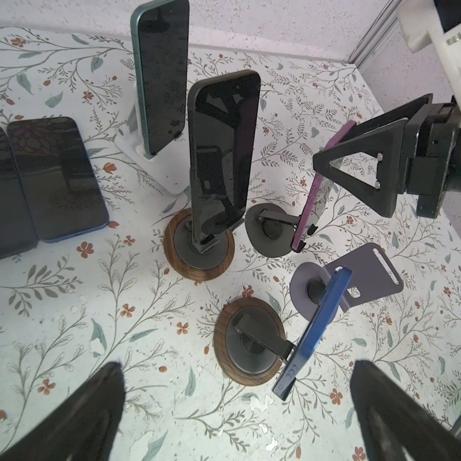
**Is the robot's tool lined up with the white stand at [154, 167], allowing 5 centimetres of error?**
No

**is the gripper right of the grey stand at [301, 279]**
No

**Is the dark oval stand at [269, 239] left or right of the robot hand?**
right

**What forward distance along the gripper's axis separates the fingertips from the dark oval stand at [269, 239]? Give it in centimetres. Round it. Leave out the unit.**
27

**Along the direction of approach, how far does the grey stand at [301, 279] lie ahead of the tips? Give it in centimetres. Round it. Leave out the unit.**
25

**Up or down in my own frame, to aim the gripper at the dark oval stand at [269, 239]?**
down

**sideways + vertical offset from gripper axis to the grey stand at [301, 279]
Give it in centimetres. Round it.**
right: 9, down: 15

